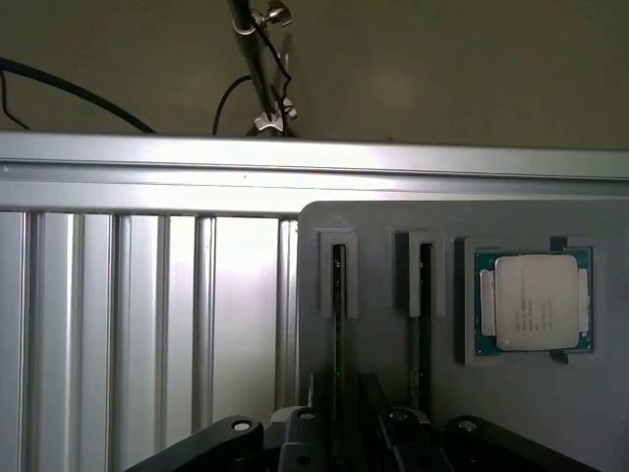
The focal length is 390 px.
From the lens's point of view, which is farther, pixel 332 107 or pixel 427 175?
pixel 332 107

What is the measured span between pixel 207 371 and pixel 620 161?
0.759 ft

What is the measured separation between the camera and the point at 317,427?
0.311 ft

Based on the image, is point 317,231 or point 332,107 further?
point 332,107

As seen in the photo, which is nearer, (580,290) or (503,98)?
(580,290)

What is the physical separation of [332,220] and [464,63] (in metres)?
1.09

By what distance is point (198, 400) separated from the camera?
0.19 meters

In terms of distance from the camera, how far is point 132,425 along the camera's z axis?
18.3 centimetres

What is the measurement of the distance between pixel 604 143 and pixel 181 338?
128.8cm

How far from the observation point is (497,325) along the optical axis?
16.9 centimetres

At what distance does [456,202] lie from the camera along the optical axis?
0.18 meters

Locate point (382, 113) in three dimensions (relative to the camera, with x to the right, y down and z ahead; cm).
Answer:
(18.7, -34.4, 104.7)

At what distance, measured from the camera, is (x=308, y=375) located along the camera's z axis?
0.18 meters

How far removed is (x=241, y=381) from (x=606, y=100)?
1321 millimetres

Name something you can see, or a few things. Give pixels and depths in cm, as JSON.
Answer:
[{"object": "ram", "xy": [337, 295], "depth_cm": 16.3}, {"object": "metal-lidded CPU", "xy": [536, 302], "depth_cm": 16.9}, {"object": "matte grey holder", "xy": [511, 413], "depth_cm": 18.2}]

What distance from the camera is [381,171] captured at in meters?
0.19

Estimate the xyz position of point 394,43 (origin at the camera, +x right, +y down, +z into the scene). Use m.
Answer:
(0.223, -0.542, 1.058)

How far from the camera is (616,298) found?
18.4 cm
